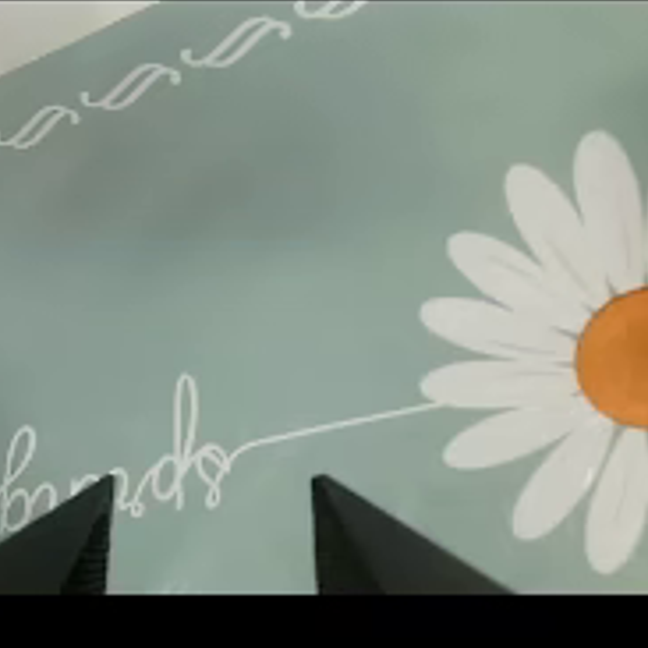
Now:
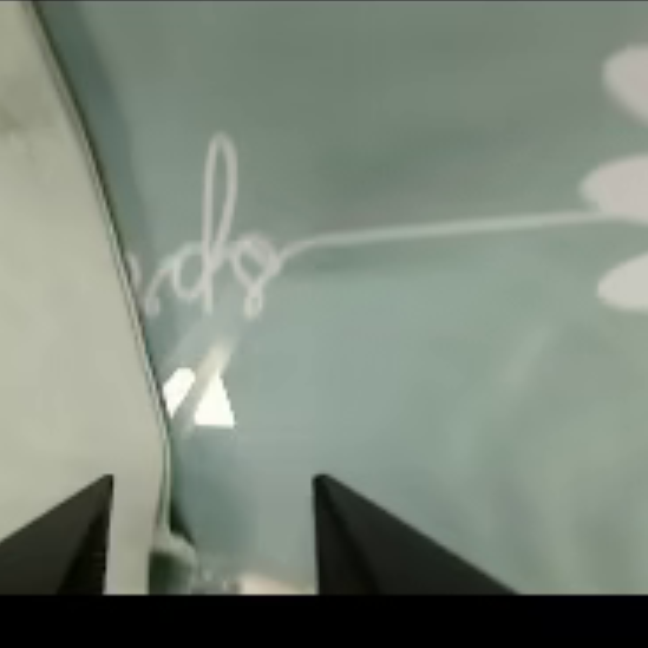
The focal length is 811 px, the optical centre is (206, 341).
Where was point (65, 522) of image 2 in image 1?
on the gripper
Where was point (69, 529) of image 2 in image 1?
on the gripper
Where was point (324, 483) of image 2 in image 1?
on the gripper
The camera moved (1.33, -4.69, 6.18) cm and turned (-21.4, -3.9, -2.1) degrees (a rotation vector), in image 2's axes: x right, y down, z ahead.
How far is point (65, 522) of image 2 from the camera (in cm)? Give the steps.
Match in image 1: it moves with the camera, so can't triangulate
Depth: about 16.1 cm
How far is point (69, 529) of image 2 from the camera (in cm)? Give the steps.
Match in image 1: it moves with the camera, so can't triangulate
Depth: about 15.7 cm
